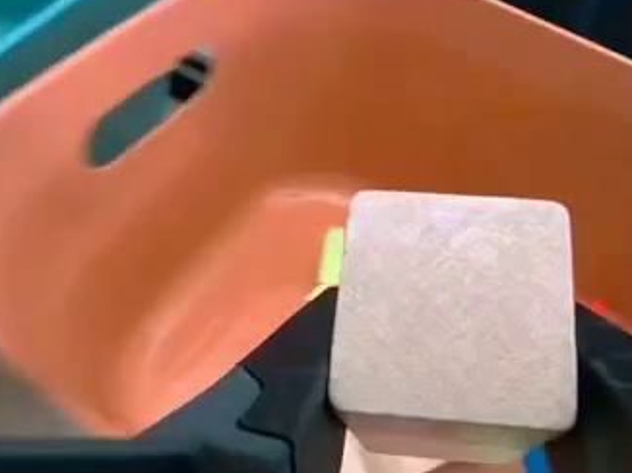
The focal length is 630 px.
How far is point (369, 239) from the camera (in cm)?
8.5
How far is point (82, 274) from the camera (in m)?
0.21
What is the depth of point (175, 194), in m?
0.24
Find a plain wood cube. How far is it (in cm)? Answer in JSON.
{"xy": [454, 344], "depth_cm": 7.9}
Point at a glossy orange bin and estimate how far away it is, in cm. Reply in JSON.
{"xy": [117, 270], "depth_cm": 22.5}
